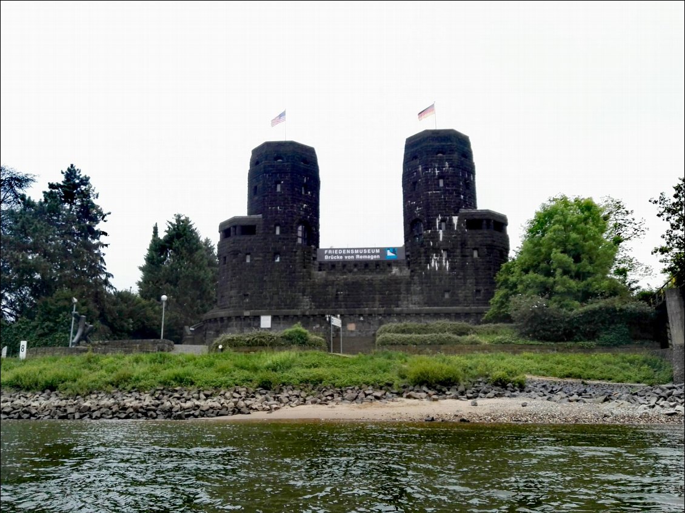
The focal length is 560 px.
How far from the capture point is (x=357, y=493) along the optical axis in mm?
7418

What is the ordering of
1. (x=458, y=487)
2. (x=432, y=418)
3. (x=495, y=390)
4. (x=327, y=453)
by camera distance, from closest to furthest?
(x=458, y=487), (x=327, y=453), (x=432, y=418), (x=495, y=390)

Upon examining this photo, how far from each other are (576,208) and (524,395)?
17.6m

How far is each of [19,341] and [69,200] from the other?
11292 millimetres

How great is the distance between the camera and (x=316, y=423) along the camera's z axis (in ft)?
49.0

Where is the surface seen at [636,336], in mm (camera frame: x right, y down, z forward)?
(14398, 3923, 27578)

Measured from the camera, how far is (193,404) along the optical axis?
18.8 meters

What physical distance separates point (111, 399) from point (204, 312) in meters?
30.4

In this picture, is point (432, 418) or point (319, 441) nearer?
point (319, 441)

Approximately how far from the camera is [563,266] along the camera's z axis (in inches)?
1204

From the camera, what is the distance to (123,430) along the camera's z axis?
14.6m

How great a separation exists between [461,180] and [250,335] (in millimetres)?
18706

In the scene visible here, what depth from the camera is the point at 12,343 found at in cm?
3444

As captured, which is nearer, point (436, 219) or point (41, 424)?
point (41, 424)

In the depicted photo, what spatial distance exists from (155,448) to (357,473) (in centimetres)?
502

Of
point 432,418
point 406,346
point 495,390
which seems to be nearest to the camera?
point 432,418

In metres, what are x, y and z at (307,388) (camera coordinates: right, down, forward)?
(-1.33, 4.96, 21.09)

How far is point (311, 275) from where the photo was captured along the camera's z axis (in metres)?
38.8

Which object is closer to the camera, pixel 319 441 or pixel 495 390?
pixel 319 441

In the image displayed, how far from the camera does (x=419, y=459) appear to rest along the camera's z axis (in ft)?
31.3

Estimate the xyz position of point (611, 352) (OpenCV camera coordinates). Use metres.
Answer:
(12.72, 4.52, 26.55)

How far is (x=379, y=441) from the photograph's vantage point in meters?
11.6

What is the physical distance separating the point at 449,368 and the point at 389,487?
14.0m
